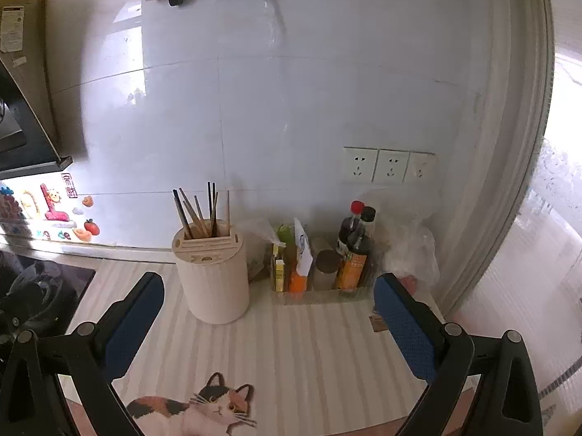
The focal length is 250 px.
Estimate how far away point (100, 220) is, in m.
0.623
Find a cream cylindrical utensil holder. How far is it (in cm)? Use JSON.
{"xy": [212, 266], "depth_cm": 43.8}
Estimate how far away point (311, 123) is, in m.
0.524
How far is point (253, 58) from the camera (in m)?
0.450
